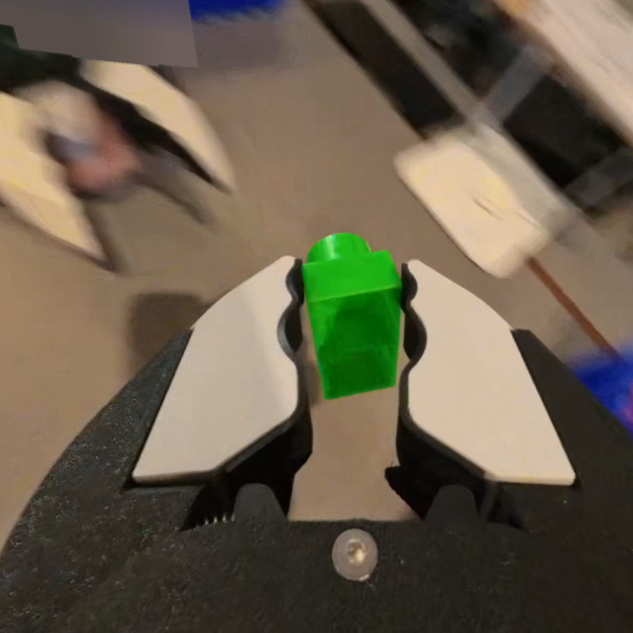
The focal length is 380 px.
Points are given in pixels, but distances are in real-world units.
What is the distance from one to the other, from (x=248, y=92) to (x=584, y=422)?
0.419 metres

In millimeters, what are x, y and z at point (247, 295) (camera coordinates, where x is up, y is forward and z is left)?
(6, 107, 18)

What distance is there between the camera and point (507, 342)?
0.085 meters

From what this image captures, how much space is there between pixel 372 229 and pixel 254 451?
1.067 ft

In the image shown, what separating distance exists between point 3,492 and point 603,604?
0.266m

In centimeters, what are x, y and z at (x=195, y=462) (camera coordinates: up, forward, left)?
(-2.4, 6.8, 1.9)

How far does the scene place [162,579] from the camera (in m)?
0.051

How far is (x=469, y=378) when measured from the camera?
77 mm

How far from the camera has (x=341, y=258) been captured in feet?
0.425

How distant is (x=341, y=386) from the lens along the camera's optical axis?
15.6 centimetres

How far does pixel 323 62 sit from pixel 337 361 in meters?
0.440

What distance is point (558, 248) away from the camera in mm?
455

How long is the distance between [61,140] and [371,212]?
0.251 m

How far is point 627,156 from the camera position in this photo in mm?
1143

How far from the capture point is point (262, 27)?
430mm

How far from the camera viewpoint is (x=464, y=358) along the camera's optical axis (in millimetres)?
82

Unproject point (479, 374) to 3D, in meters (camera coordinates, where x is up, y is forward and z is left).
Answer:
(-0.012, 0.078, -0.035)
